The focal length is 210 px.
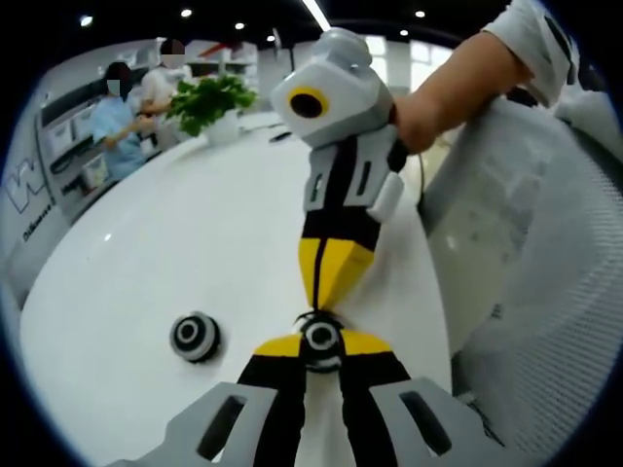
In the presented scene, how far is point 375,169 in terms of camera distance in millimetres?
122

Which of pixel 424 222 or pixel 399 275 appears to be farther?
pixel 424 222

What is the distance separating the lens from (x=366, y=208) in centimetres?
12.0

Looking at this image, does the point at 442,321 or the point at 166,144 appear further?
the point at 166,144

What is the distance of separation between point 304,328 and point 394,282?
0.299 feet

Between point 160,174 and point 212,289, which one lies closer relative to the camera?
point 212,289

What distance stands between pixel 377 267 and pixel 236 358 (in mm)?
145

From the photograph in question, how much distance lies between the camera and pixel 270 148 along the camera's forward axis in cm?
52.3

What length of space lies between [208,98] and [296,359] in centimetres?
79.0

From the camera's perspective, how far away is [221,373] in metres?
0.12

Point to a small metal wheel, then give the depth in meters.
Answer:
(321, 337), 0.125 meters

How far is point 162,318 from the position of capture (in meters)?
0.15

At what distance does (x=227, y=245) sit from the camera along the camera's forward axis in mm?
223

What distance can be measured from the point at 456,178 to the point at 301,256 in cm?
21.5

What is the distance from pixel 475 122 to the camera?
16.7 centimetres

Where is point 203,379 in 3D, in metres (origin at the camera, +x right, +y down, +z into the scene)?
(-0.084, 0.104, 0.110)

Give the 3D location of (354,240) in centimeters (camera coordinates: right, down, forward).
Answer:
(2.2, 0.1, 12.0)

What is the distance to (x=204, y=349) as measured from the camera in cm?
11.6
